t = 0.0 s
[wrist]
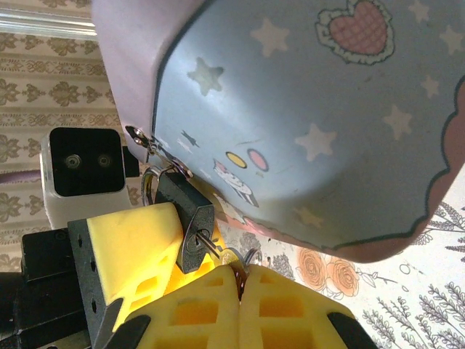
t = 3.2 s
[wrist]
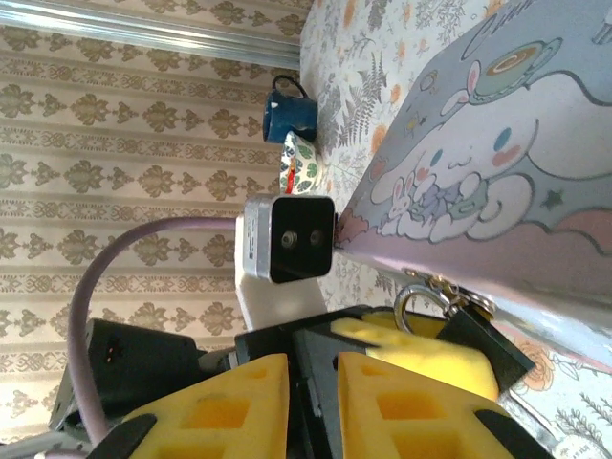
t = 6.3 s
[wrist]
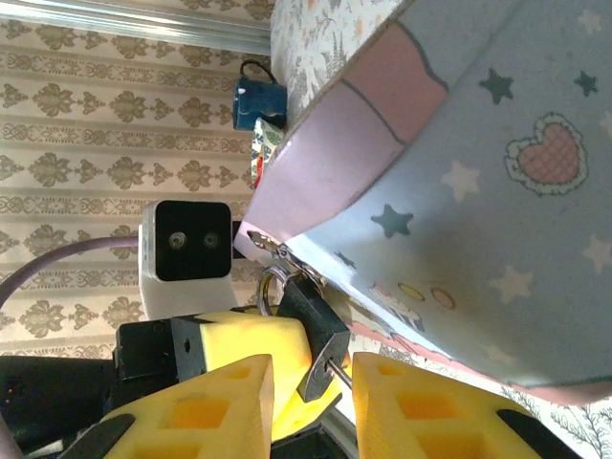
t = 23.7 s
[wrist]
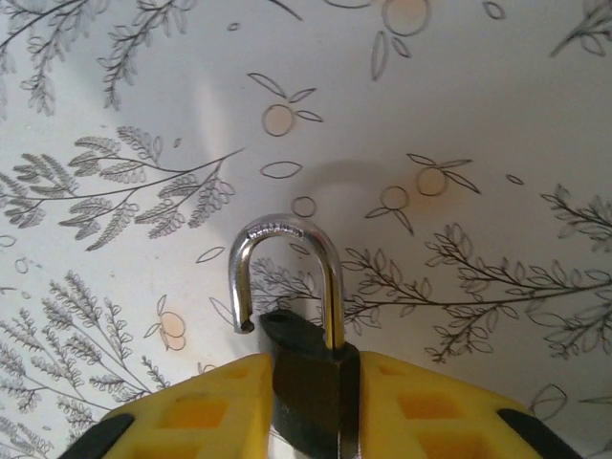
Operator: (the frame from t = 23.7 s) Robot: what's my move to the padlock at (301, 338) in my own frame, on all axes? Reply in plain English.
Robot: 0.3 centimetres to the left, 1.0 centimetres up and 0.1 centimetres forward, gripper frame.
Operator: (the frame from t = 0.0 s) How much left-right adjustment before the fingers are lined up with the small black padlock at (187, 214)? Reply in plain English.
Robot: Maybe 1.8 centimetres to the left.
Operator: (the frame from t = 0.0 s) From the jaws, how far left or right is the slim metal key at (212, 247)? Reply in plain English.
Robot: 1.0 centimetres to the left, more or less.
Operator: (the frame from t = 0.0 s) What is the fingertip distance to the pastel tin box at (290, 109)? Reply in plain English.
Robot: Around 6.1 centimetres to the pastel tin box at (290, 109).
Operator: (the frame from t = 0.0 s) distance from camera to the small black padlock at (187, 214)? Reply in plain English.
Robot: Roughly 10.4 centimetres.
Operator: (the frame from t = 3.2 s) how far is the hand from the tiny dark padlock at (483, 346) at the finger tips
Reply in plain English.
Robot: Distance is 6.4 centimetres.
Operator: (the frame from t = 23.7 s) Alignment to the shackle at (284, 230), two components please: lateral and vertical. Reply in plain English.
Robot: 0.7 centimetres to the left and 3.4 centimetres up in the gripper's own frame.
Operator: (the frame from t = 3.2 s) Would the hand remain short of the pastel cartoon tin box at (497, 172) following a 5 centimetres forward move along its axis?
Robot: No.
